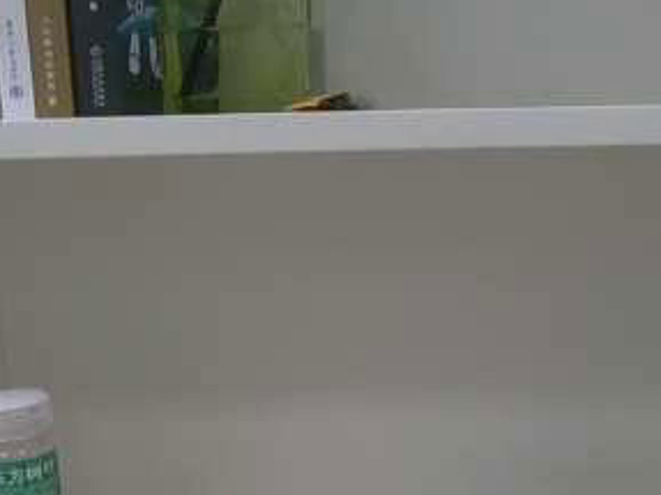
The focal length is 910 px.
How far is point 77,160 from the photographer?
68.1 centimetres

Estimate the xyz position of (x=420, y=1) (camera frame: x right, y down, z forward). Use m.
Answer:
(0.064, -0.172, 0.649)

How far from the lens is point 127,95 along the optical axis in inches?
19.63

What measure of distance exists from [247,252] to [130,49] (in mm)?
215

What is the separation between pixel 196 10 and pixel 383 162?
0.184 meters

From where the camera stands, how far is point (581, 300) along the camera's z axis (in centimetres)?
66.2

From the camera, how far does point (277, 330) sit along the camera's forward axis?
26.87 inches

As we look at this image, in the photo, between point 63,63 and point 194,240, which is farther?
point 194,240

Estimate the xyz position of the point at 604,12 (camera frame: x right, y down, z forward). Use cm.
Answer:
(19.3, -16.5, 63.9)

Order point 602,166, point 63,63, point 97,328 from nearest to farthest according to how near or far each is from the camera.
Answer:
point 63,63, point 602,166, point 97,328

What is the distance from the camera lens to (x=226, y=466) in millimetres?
697

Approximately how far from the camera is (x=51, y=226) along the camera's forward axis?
68.7 centimetres

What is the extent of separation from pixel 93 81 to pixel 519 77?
30.6cm

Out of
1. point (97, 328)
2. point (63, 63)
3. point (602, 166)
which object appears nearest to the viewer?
point (63, 63)

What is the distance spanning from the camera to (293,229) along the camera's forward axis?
67.3 cm

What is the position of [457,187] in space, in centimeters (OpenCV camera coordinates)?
(9.3, -4.3, 66.0)

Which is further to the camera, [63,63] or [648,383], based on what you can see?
[648,383]

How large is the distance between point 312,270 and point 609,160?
0.231 meters

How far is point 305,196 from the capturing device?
0.670 m

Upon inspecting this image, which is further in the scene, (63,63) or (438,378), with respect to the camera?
(438,378)

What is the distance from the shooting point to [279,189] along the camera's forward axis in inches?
26.42

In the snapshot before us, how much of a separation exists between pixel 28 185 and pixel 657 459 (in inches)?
20.23

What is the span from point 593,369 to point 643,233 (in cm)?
10.8
